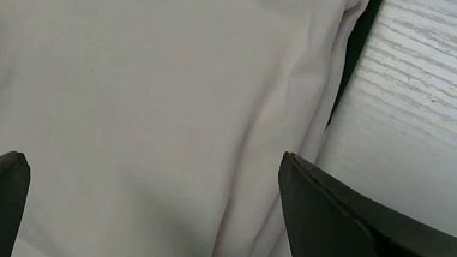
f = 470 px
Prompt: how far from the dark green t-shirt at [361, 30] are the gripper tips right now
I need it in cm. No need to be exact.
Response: 14

